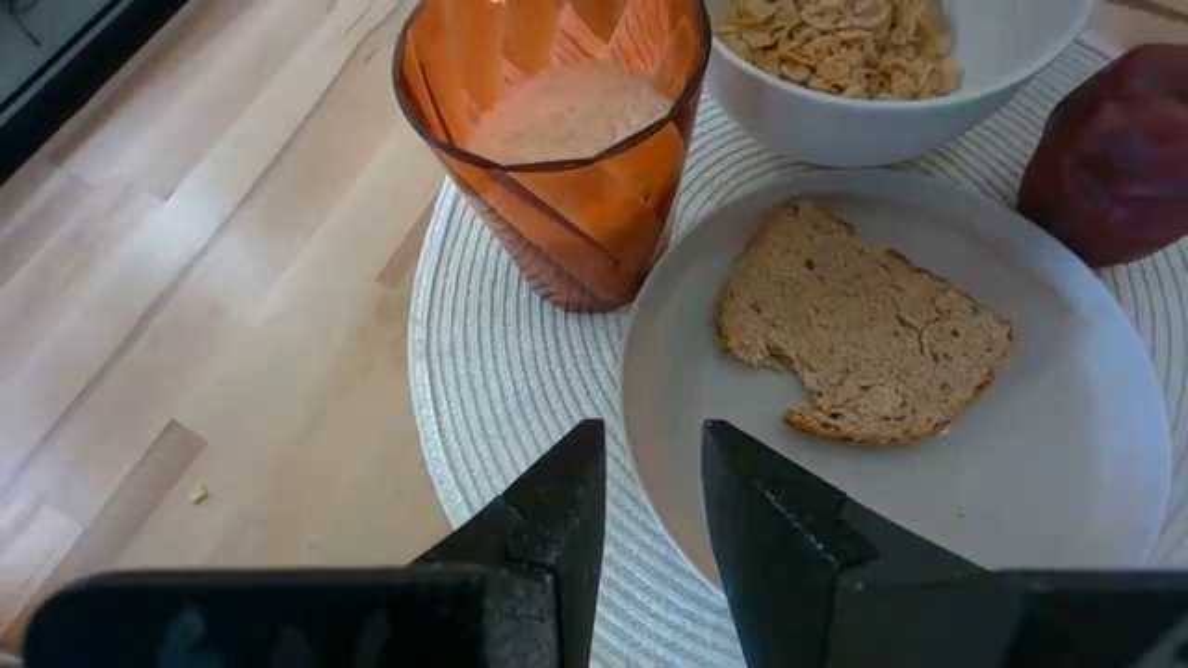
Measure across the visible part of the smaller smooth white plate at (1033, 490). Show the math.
Real size ≈ 18.2 cm
Edge pixels: (620, 385), (1150, 360)
Apparent size = √((1150 - 620)² + (385 - 360)²) = 531 px
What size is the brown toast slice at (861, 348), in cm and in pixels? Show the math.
Real size ≈ 9.7 cm
Edge pixels: (732, 270), (962, 409)
Apparent size = √((962 - 732)² + (409 - 270)²) = 269 px
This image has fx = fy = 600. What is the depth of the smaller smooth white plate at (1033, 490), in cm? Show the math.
Distance from the camera = focal length · real size / apparent size = 600 · 18.2 / 531 = 20.6 cm
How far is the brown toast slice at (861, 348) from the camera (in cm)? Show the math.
Distance from the camera = focal length · real size / apparent size = 600 · 9.7 / 269 = 21.6 cm
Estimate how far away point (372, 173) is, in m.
0.300
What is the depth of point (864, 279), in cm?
23.4
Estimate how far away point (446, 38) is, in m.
0.178
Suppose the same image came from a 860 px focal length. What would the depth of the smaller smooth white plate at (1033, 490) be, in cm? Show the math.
Distance from the camera = focal length · real size / apparent size = 860 · 18.2 / 531 = 29.5 cm
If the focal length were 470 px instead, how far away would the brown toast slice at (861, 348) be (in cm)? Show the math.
Distance from the camera = focal length · real size / apparent size = 470 · 9.7 / 269 = 16.9 cm
